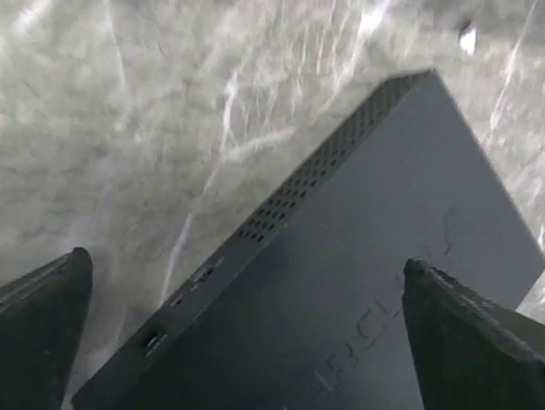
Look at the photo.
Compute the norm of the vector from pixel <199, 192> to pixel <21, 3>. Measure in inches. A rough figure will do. 3 inches
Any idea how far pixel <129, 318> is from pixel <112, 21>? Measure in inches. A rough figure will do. 4 inches
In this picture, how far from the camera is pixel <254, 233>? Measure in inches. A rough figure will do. 7 inches
